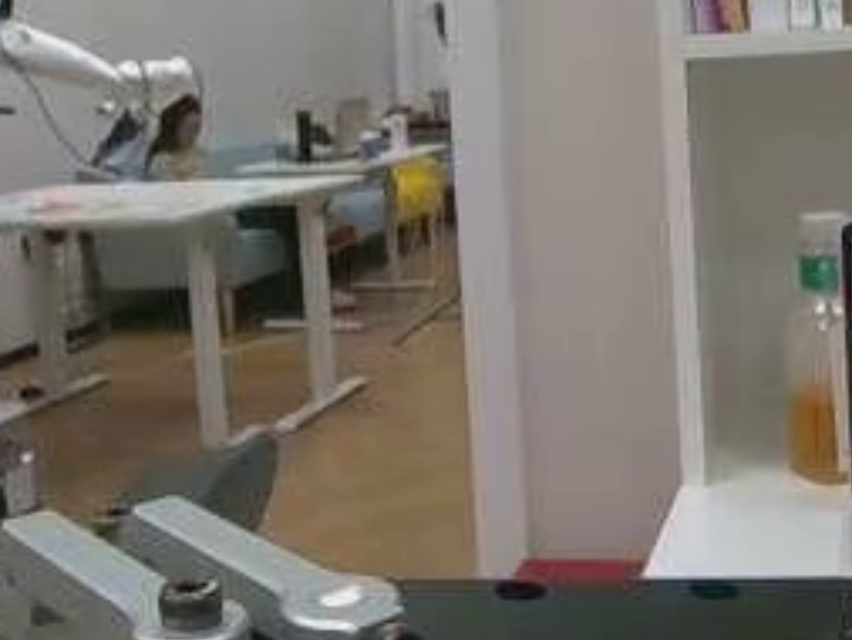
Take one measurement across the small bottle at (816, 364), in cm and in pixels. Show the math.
Real span ≈ 20.1 cm
Endpoints: (816, 217), (816, 479)
Span in pixels = 479 - 217 = 262 px
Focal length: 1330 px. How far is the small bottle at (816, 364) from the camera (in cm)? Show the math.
Depth = focal length · real span / span in pixels = 1330 · 20.1 / 262 = 102.0 cm
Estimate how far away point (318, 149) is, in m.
5.780
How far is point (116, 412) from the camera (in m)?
4.339
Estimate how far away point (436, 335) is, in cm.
520.0
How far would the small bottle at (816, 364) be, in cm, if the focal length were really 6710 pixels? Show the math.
Depth = focal length · real span / span in pixels = 6710 · 20.1 / 262 = 514.8 cm
